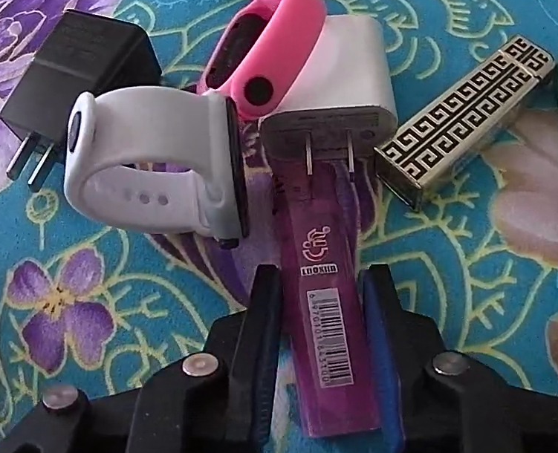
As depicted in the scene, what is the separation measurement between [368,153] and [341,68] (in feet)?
0.090

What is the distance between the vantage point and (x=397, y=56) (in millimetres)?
161

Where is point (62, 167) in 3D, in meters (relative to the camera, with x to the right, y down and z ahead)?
(-0.081, -0.020, 0.155)

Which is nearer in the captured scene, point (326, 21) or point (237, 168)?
point (237, 168)

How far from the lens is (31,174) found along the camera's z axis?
15.5 cm

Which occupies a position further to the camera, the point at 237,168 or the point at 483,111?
the point at 483,111

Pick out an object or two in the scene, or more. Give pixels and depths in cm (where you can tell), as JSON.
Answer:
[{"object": "white watch", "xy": [148, 164]}, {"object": "white charger", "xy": [349, 75], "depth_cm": 13.0}, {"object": "black charger", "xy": [82, 75], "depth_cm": 13.8}, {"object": "barcode", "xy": [326, 339], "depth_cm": 11.3}, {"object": "patterned lighter", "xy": [468, 119], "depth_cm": 13.1}, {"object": "pink band", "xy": [267, 45]}]

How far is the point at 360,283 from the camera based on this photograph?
4.98 inches

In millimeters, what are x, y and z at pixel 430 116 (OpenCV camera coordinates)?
(47, -34, 132)

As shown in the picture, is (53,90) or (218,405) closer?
(218,405)

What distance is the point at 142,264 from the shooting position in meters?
0.137

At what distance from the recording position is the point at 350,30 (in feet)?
0.451

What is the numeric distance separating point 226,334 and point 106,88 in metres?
0.093

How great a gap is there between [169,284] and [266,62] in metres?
0.071

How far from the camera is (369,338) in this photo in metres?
0.107

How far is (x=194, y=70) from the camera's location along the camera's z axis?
16.8cm

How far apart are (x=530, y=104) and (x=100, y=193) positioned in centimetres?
14.5

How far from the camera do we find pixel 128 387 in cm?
12.0
